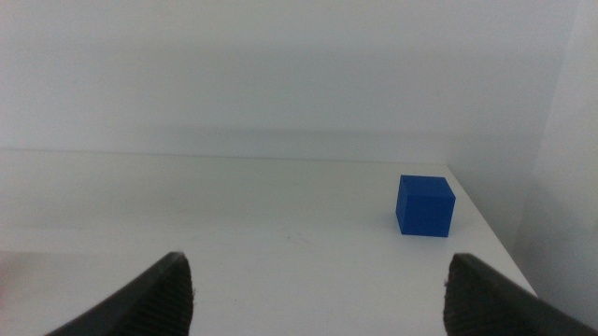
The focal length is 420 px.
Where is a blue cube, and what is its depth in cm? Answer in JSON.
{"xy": [426, 196], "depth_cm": 46.2}
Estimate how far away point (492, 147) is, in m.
0.684
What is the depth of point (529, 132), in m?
0.674
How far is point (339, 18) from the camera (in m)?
0.606
